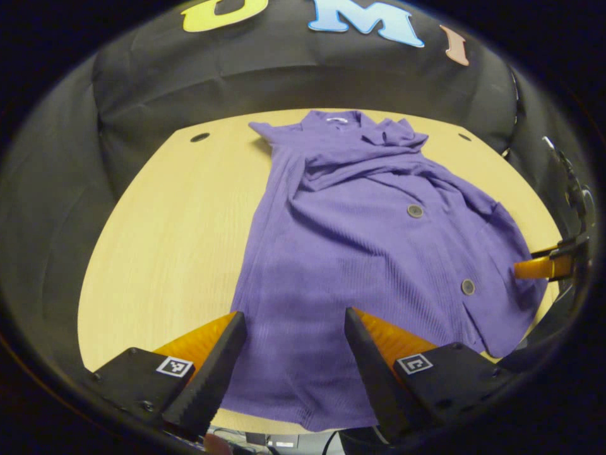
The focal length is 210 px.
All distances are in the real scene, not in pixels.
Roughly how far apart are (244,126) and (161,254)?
1.560 feet

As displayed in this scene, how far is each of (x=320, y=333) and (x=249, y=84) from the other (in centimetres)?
74.5

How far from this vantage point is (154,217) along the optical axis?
0.282 m

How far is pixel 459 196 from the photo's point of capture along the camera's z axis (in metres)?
0.241

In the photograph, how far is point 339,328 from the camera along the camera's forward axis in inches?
6.16

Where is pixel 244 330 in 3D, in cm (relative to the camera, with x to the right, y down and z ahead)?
(-4.7, 9.5, 14.0)

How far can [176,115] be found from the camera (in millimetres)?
554

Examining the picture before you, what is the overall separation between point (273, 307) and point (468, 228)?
0.890 feet

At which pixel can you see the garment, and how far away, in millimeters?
(370, 253), 204 millimeters

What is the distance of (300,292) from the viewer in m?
0.180

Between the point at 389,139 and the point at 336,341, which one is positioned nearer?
the point at 336,341

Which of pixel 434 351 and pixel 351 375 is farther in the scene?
pixel 351 375

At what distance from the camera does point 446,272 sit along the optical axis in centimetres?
18.2

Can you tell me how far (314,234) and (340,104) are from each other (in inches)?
24.26

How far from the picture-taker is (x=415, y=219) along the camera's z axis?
232 mm

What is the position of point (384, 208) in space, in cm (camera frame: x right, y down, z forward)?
(10.4, -2.7, 24.4)

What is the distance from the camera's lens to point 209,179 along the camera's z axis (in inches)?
13.11

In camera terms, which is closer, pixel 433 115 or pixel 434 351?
pixel 434 351

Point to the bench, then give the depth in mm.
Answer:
[175, 240], 245 mm
